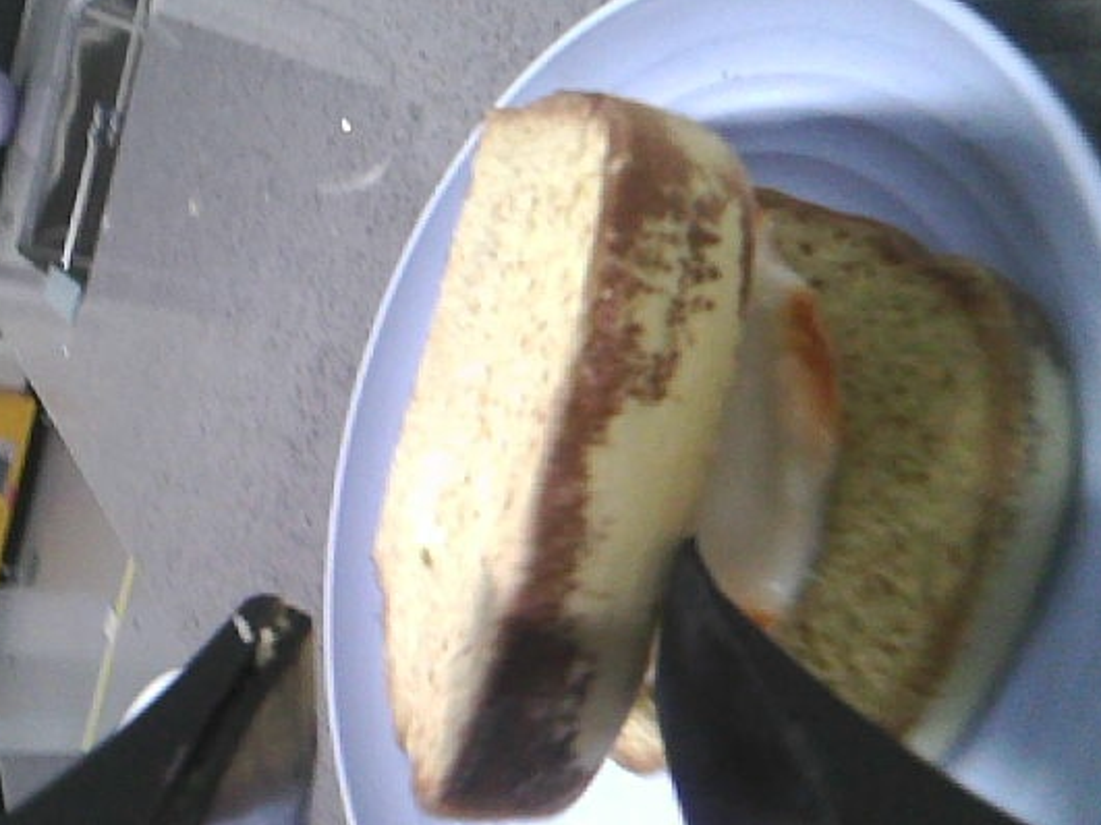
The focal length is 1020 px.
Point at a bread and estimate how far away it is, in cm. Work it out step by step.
Location: (558, 432)
Endpoints: (453, 815), (646, 109)
Span in the image = √((646 − 453)² + (815 − 109)²) = 732 px
Physical span ≈ 8.4 cm
Distance from the camera = focal length × physical span ÷ span in the image = 1020 × 8.4 ÷ 732 = 11.7 cm
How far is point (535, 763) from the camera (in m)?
0.119
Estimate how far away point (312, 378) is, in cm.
40.4
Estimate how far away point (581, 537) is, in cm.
11.0
